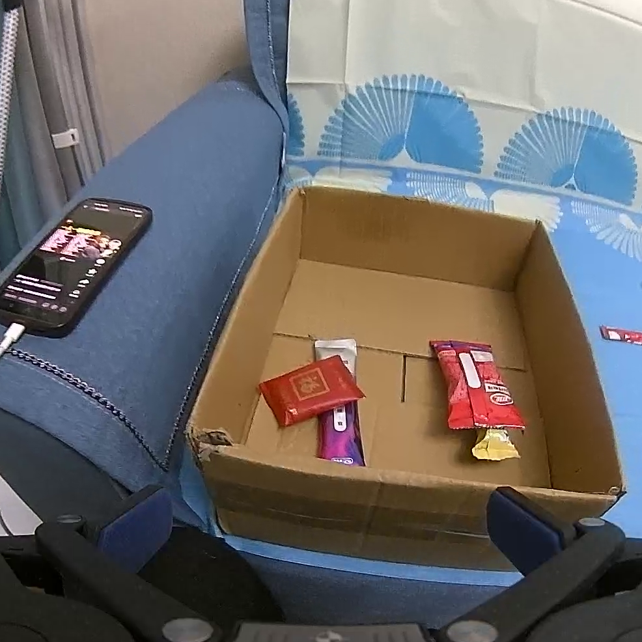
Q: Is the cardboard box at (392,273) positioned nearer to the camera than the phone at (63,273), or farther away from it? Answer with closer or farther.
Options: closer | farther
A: farther
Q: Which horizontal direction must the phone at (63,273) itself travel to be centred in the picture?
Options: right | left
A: right
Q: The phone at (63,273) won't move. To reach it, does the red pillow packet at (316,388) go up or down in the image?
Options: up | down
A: up
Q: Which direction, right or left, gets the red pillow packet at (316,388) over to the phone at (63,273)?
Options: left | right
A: left
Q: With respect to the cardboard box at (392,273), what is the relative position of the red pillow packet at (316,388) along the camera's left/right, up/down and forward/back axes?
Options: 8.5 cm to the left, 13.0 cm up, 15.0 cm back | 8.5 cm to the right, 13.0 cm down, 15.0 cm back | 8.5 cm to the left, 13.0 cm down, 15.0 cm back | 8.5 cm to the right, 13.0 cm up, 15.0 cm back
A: 8.5 cm to the left, 13.0 cm down, 15.0 cm back
